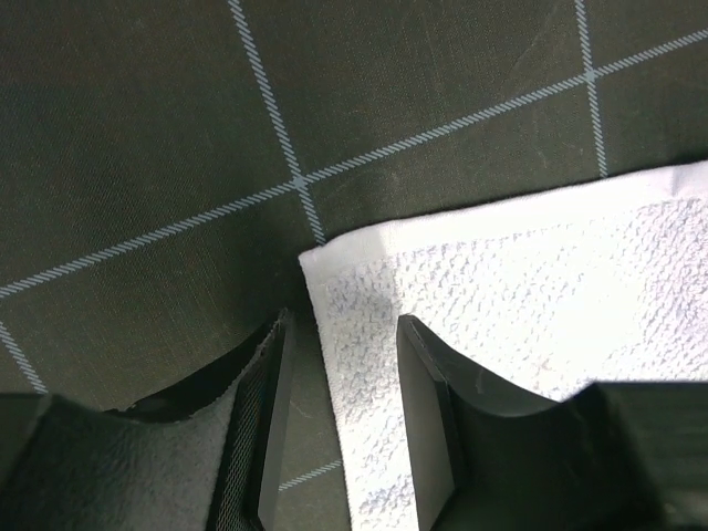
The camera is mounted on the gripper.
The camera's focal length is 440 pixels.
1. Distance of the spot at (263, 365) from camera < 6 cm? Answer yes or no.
no
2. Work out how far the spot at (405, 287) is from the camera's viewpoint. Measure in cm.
The distance from the camera to the spot at (405, 287) is 15.9 cm.
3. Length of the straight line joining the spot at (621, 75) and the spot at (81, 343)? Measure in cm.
The spot at (621, 75) and the spot at (81, 343) are 20.9 cm apart.
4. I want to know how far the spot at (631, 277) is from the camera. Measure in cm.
The depth of the spot at (631, 277) is 17.9 cm.
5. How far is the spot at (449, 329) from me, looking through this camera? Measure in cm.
Measured from the camera, the spot at (449, 329) is 16.8 cm away.
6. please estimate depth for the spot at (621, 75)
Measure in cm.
The z-distance from the camera to the spot at (621, 75) is 15.5 cm.
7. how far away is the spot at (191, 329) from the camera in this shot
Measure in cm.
From where the picture was taken, the spot at (191, 329) is about 14.8 cm away.
